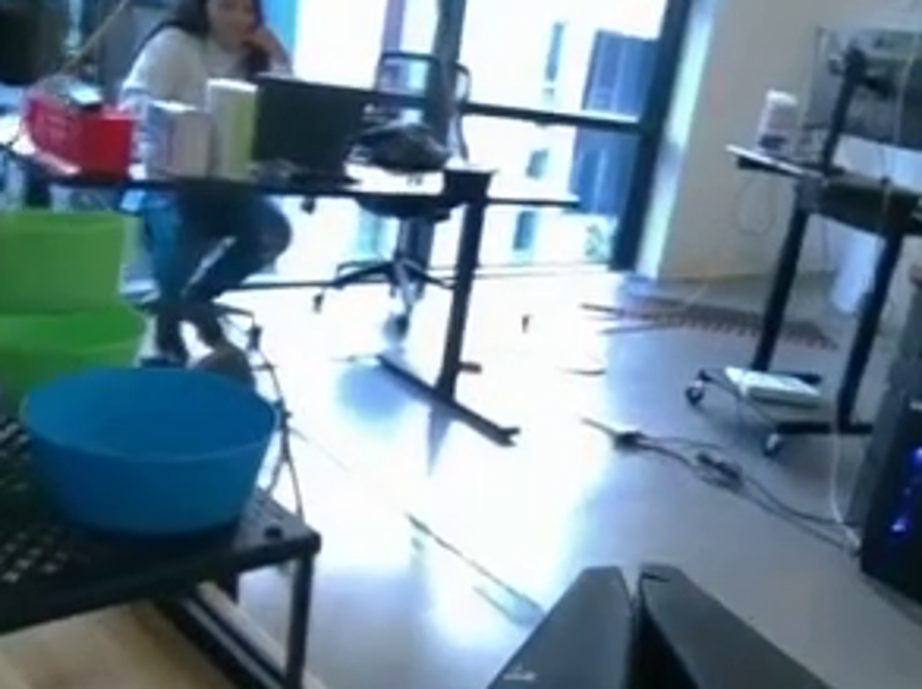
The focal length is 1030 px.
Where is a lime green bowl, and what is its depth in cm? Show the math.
Position in the image: (58, 253)
Endpoints: (23, 212), (23, 313)
Size in the image = 313 − 212 = 101 px
Physical size ≈ 5.7 cm
Depth = focal length × physical size ÷ size in the image = 1030 × 5.7 ÷ 101 = 58.1 cm
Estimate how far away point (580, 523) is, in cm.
277.4
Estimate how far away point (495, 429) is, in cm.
326.2
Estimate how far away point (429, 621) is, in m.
2.199
